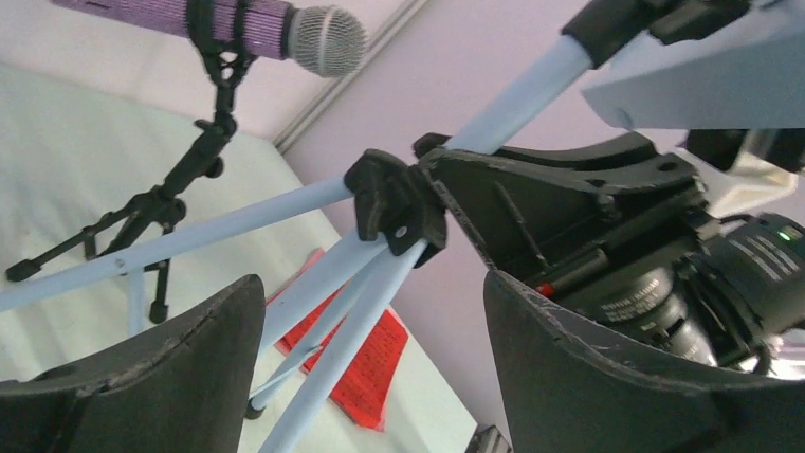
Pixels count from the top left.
Question: Is the glittery purple microphone at (x=313, y=35) positioned less than 13 cm from the arm's fingertips? Write 1 for yes and 0 for no.
Answer: 0

Question: How far left or right of the fingertips is the black mic mount at (x=154, y=206)?
Answer: 18.5 cm left.

Question: how much further forward from fingertips to the black mic mount at (x=154, y=206)
Answer: 17.5 cm.

